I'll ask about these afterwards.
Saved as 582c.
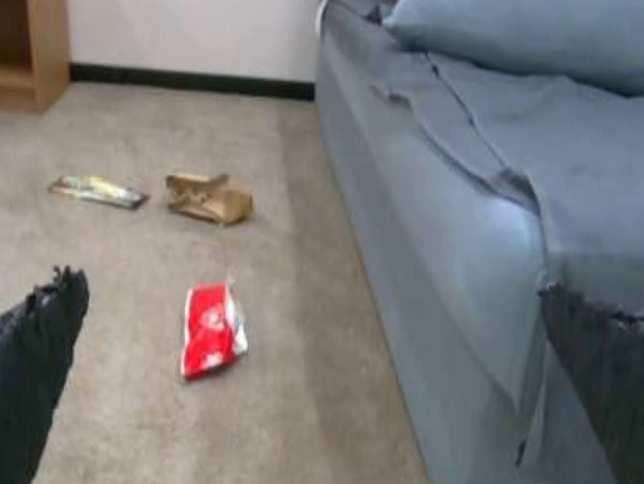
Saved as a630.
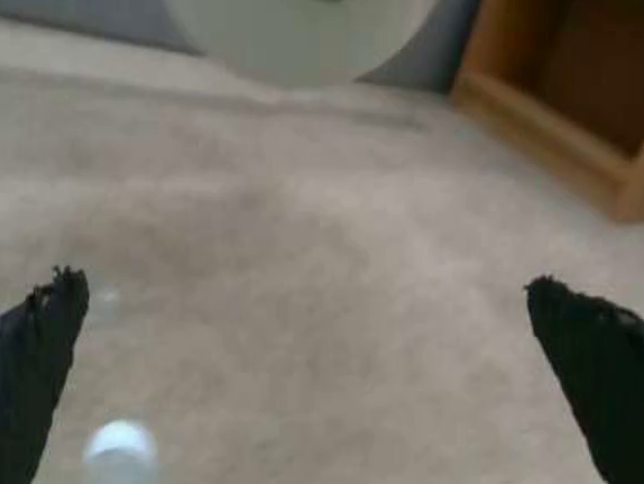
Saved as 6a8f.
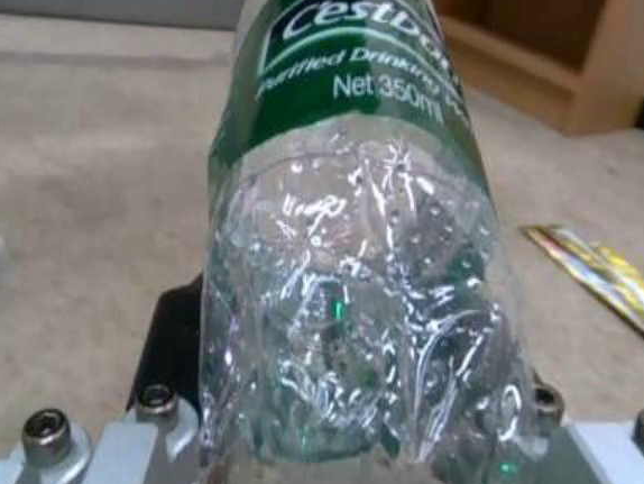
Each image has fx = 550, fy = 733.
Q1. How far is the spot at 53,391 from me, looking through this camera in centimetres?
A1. About 27.0 cm.

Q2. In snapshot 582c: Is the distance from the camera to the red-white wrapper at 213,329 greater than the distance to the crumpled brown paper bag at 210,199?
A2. No.

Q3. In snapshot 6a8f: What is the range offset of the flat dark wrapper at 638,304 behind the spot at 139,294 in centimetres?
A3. About 18.3 cm.

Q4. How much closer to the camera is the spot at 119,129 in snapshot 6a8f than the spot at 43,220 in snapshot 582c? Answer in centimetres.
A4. 49.0 cm.

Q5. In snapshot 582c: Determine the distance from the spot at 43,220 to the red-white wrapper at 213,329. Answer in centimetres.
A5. About 47.7 cm.

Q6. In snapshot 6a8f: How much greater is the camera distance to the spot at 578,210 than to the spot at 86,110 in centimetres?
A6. About 16.6 cm.

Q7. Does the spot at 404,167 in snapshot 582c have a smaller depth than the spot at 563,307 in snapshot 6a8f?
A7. No.

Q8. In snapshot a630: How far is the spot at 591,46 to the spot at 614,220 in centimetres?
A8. About 46.8 cm.

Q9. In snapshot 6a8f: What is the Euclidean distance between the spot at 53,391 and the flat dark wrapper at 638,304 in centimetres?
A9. About 50.6 cm.

